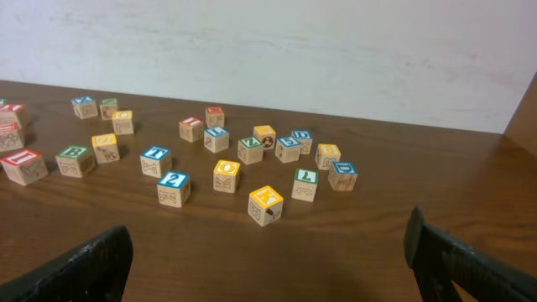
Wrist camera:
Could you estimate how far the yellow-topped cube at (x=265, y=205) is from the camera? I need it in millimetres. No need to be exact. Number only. 305
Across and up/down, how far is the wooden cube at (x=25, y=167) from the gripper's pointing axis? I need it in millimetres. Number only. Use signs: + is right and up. [-294, -84]
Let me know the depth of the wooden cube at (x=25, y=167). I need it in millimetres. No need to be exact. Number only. 328
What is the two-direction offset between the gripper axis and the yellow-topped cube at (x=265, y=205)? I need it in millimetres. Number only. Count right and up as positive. [-2, -112]
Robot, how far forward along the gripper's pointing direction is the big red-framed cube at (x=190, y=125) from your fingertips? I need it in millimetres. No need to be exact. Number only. 352
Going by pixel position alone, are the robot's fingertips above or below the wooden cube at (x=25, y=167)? below
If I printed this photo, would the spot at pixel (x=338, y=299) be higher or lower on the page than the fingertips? lower
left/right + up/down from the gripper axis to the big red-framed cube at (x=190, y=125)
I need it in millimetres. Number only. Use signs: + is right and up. [-126, -78]
